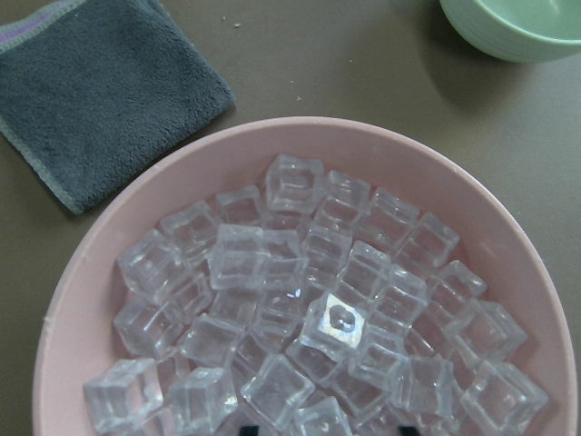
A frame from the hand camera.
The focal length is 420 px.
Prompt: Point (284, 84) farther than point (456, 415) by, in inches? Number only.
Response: 3.9

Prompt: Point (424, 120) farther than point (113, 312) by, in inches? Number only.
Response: 4.0

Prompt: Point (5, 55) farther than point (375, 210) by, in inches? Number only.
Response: 2.1

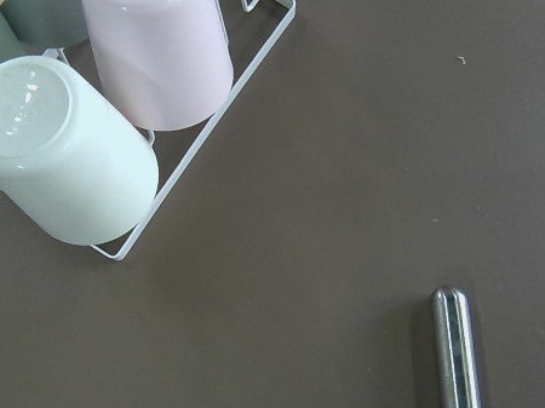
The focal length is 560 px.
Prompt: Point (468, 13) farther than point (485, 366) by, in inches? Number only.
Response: 2.3

